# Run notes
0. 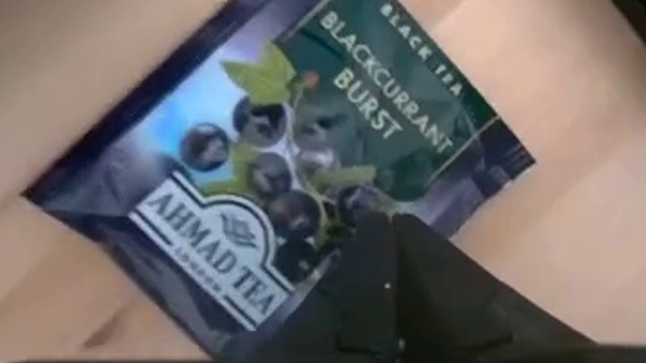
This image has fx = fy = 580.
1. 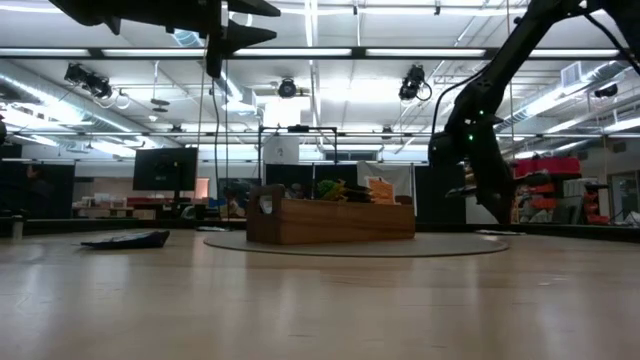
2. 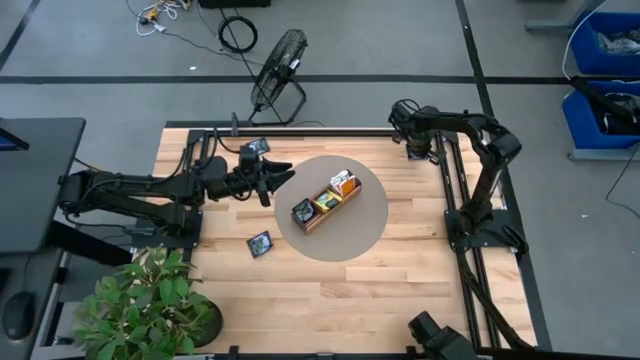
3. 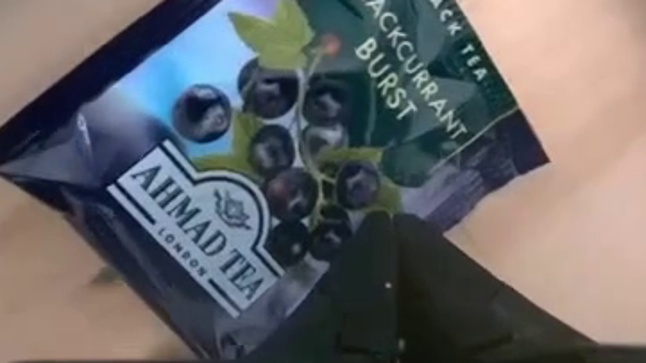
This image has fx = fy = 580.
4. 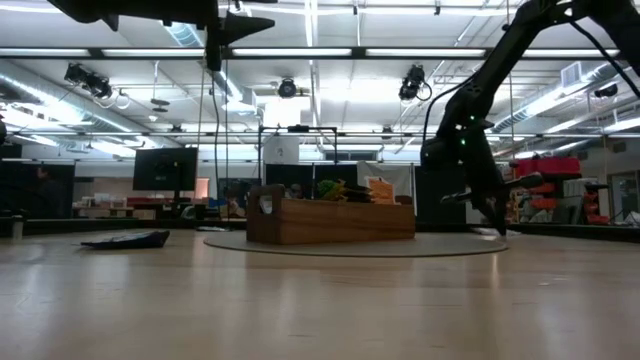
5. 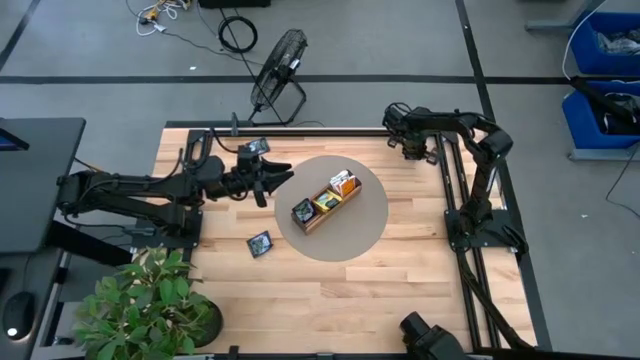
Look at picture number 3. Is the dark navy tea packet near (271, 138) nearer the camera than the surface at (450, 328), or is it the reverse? surface at (450, 328)
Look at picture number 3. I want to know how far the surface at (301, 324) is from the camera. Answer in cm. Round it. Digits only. 7
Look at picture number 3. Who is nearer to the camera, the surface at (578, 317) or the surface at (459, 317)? surface at (459, 317)
